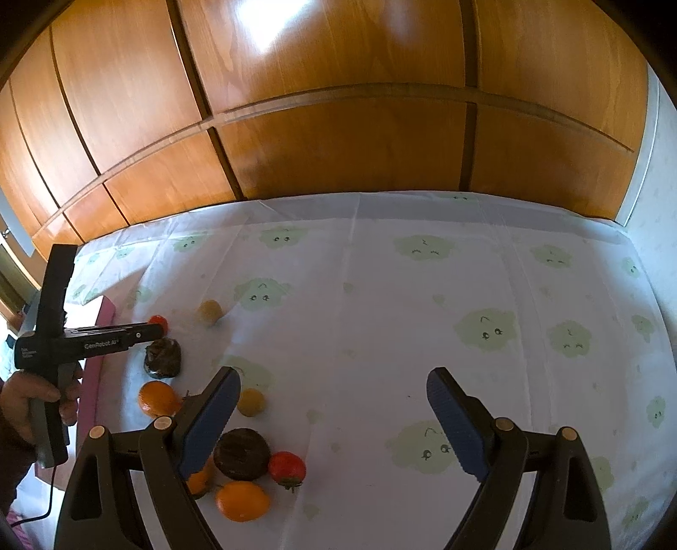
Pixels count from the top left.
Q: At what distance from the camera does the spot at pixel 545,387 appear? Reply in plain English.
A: 163 mm or so.
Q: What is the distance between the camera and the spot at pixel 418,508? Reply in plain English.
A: Somewhere near 132 mm.
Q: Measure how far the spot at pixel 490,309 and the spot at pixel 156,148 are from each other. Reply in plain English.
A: Looks like 574 mm.
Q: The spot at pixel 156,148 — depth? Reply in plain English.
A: Roughly 344 mm.
